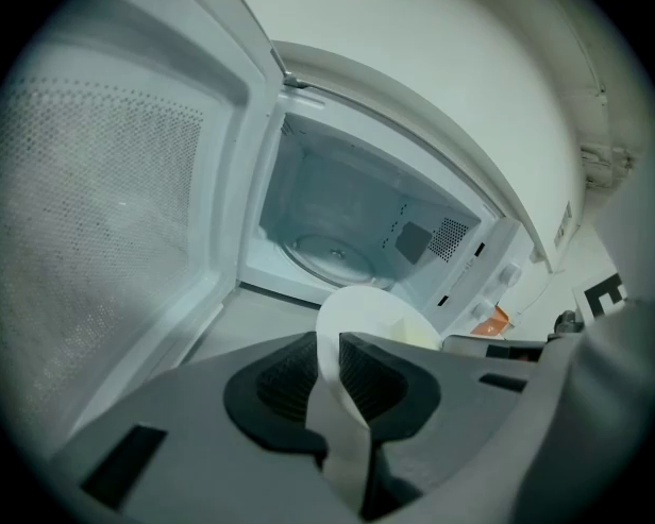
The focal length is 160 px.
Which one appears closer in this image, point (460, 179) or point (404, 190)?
point (460, 179)

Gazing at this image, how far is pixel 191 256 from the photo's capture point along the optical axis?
0.110 metres

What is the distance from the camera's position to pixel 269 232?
277 millimetres

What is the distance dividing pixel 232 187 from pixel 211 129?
0.052 m

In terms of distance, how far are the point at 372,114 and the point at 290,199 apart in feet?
0.990

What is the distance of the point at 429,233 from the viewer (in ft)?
0.907

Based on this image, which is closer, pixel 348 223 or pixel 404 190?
pixel 404 190

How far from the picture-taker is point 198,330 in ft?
0.424

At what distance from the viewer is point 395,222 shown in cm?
40.8

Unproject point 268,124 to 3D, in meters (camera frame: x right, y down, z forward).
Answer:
(-0.053, -0.122, 0.111)

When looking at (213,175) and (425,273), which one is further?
(425,273)

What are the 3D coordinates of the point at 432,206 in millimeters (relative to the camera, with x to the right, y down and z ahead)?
(213, -112, 282)

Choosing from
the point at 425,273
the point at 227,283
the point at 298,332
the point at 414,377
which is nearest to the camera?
the point at 414,377

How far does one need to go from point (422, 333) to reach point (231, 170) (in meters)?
0.233

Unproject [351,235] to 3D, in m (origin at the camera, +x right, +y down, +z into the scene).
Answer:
(0.068, -0.076, 0.450)

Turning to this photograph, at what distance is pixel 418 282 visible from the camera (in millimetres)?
271

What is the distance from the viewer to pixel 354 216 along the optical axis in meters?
0.428

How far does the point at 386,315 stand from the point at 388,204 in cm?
34.7

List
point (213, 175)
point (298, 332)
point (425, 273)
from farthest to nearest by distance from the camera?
1. point (425, 273)
2. point (298, 332)
3. point (213, 175)

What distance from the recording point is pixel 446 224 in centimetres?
23.8

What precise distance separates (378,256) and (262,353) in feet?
1.240

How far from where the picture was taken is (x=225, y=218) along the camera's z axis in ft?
0.420

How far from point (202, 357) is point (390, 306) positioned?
7.71 inches
